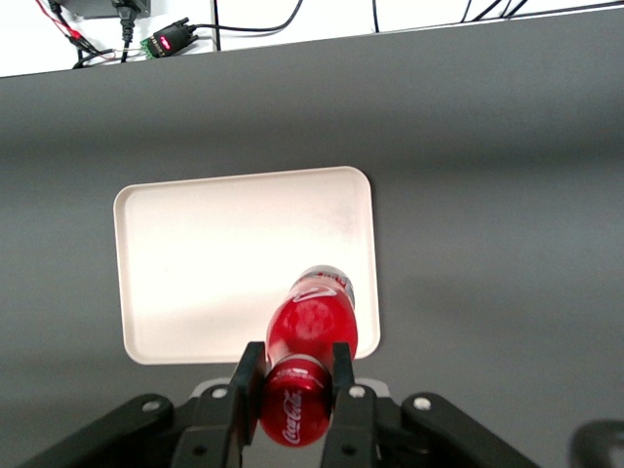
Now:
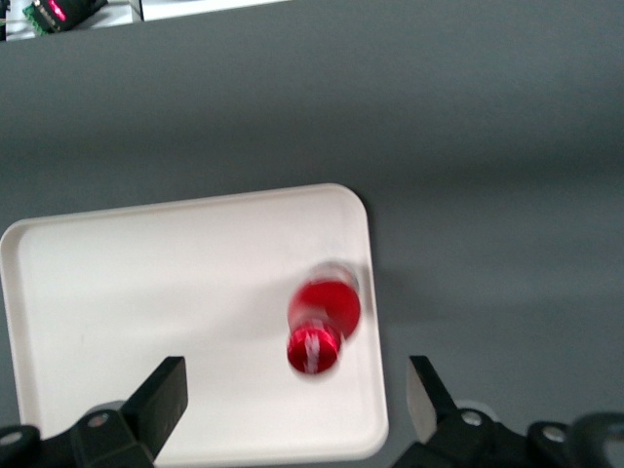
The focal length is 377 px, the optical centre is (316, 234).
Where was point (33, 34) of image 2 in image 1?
[144, 58]
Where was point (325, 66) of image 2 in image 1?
[345, 85]
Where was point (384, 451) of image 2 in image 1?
[377, 358]
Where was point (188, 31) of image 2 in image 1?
[252, 58]
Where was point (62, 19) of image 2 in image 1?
[167, 48]
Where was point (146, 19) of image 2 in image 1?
[222, 49]
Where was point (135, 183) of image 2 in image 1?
[209, 162]
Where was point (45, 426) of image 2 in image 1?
[137, 332]
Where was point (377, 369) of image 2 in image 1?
[374, 297]
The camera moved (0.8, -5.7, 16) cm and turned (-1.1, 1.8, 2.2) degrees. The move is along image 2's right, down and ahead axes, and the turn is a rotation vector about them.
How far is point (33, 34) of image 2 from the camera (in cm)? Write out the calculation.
Match in image 1: (144, 58)
Lens distortion: small
Corrected for the turn = (144, 58) rotated by (1.1, -1.8, -2.2) degrees = (121, 53)
Disparity in x = 121 - 33 = 88 px
Pixels from centre = 121 - 316 = -195 px
Depth = (focal length * move right - pixels from centre * move ahead) / disparity = (377 * 0.8 - (-195) * 16) / 88 = (301.6 - (-3120)) / 88 = 3421.6 / 88 = 38.9 cm
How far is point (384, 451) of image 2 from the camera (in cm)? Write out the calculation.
Match in image 1: (377, 358)
Lens distortion: small
Corrected for the turn = (377, 358) rotated by (1.1, -1.8, -2.2) degrees = (369, 347)
Disparity in y = 347 - 451 = -104 px
Pixels from centre = 347 - 234 = 113 px
Depth = (focal length * move down - pixels from centre * move ahead) / disparity = (377 * (-5.7) - 113 * 16) / (-104) = (-2148.9 - 1808) / (-104) = -3956.9 / (-104) = 38.0 cm
